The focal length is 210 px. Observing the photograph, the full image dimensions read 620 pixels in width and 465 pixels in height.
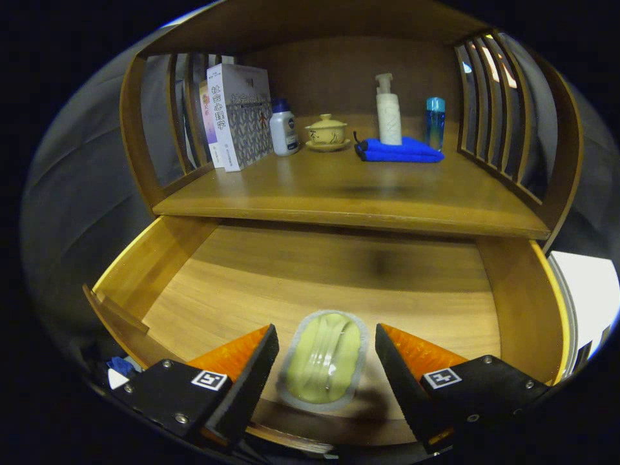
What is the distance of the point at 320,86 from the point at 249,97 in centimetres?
18.0

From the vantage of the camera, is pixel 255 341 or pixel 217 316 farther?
pixel 217 316

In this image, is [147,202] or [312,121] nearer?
[147,202]

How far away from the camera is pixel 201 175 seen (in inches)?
14.65

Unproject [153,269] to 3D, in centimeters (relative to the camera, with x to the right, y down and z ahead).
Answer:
(-25.1, 6.3, 26.4)

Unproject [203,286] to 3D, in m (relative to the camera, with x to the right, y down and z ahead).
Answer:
(-0.161, 0.090, 0.281)

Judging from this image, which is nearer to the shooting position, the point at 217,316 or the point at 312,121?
the point at 217,316

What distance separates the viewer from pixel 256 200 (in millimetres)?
233

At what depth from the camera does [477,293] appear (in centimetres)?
20.0

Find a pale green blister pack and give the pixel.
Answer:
[323, 358]

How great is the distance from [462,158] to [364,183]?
27.8 cm

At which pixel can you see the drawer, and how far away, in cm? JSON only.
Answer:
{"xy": [319, 278], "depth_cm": 27.1}

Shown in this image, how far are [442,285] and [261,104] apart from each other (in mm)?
487

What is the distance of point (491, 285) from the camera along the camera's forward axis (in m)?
0.201

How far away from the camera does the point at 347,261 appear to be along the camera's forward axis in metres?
0.289

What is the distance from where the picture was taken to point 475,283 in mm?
213

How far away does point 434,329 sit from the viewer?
0.178 m

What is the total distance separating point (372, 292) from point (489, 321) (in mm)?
162

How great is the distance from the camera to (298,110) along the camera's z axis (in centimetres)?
43.4
